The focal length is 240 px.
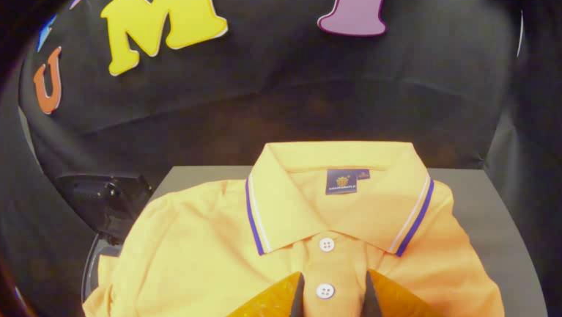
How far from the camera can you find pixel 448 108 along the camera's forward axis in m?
0.40

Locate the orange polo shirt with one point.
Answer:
(193, 271)

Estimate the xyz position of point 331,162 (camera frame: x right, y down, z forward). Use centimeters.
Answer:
(4.3, 0.4, 20.1)

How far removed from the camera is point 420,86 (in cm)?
40.1

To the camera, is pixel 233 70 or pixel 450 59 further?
pixel 233 70

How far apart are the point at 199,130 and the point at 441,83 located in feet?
1.89

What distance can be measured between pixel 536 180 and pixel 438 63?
0.34 meters

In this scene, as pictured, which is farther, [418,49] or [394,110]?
[394,110]

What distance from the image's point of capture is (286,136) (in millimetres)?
573

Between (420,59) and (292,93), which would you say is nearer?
(420,59)

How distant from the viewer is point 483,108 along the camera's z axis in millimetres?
348

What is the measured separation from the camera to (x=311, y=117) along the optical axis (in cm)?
53.4

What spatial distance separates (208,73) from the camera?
49.3 cm

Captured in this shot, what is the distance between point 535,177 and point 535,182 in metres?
0.01

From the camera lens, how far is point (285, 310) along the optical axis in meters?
0.09

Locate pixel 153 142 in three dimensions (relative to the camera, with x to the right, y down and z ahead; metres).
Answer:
(-0.385, -0.065, 0.626)

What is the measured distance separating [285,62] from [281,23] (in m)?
0.10

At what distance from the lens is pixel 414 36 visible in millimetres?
345
